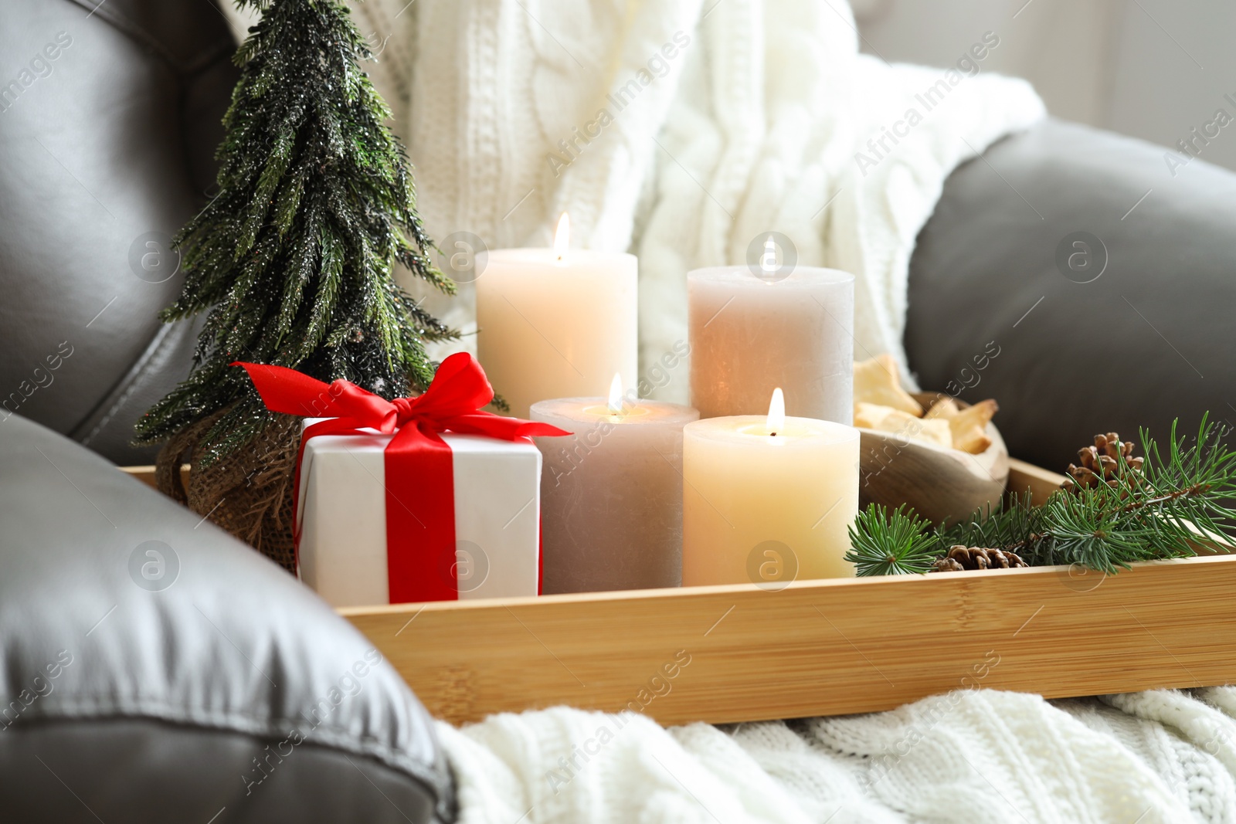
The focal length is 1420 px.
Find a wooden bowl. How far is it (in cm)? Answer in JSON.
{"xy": [931, 472], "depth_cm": 67.7}
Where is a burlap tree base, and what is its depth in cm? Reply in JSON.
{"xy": [240, 484], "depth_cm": 63.8}
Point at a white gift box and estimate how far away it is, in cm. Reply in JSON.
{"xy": [364, 519], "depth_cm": 58.6}
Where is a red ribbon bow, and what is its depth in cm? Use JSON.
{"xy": [403, 456], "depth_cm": 58.3}
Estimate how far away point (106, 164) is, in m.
0.817
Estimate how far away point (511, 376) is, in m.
0.714
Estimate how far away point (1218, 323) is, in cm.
71.5
